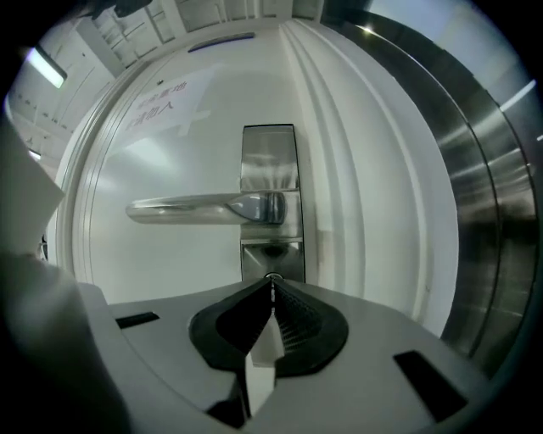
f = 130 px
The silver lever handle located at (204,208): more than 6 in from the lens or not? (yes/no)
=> No
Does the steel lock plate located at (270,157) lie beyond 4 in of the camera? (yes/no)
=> Yes
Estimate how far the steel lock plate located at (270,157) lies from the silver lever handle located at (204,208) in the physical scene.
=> 4.1 in
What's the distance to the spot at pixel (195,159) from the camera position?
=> 6.1 in
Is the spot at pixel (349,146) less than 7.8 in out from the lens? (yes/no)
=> Yes
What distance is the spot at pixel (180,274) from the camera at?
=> 5.4 in
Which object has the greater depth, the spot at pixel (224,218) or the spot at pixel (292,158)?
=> The spot at pixel (292,158)
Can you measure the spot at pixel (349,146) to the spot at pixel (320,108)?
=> 2.7 in
